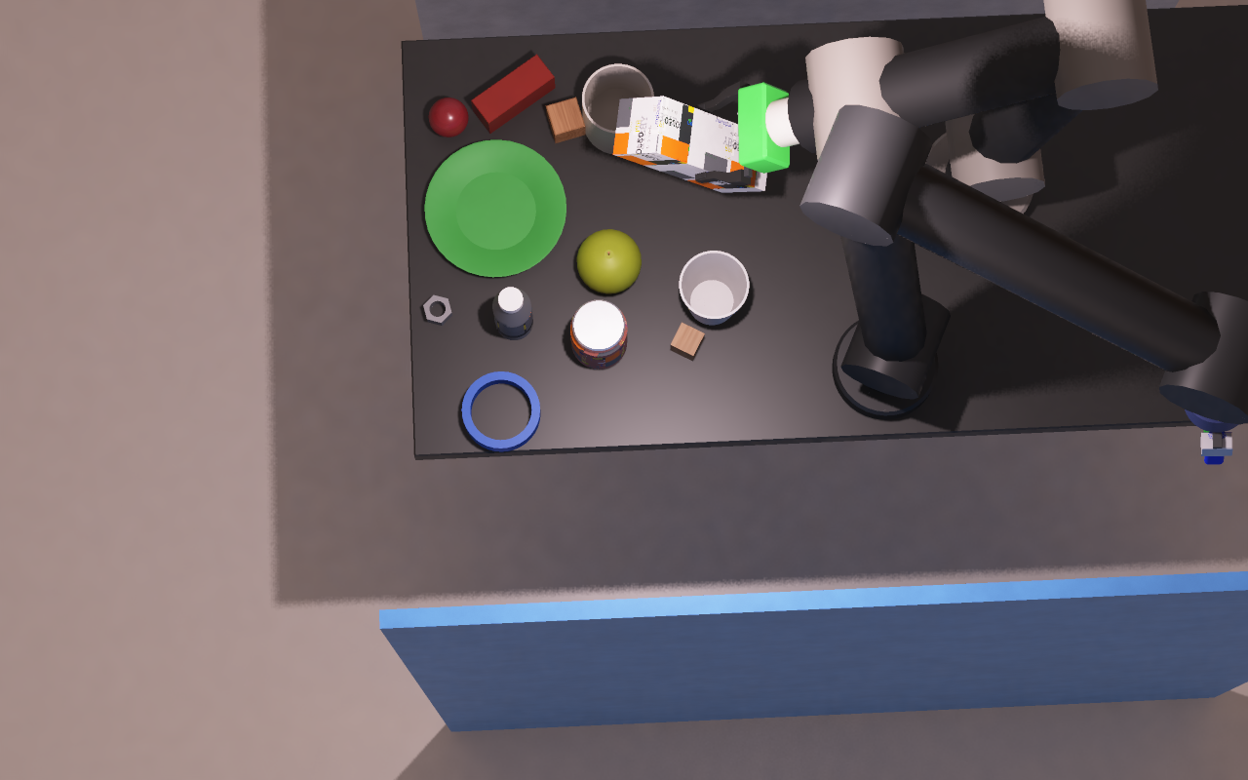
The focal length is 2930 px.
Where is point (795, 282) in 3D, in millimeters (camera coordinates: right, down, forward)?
(215, -135, 3680)

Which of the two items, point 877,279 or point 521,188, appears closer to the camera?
point 877,279

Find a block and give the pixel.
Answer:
(686, 341)

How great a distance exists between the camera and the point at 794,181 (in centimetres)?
370.6

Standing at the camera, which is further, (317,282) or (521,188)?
(317,282)

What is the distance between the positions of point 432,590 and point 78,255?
0.761 m

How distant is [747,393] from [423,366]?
406mm

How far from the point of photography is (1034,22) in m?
3.160

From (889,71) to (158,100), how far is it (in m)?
1.722

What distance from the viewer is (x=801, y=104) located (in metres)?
3.249

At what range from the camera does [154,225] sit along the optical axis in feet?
14.913

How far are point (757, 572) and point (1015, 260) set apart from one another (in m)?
1.573

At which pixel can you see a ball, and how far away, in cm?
(448,117), 367.1 cm

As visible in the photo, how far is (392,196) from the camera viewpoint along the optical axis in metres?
4.555

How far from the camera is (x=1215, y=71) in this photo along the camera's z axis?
12.253 feet

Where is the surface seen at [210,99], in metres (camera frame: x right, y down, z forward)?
(-0.648, -0.454, 4.585)

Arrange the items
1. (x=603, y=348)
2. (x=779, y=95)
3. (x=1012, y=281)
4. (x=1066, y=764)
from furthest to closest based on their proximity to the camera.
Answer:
(x=1066, y=764) > (x=603, y=348) > (x=779, y=95) > (x=1012, y=281)

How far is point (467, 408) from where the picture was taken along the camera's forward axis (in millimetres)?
3624

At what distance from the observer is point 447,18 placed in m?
4.364
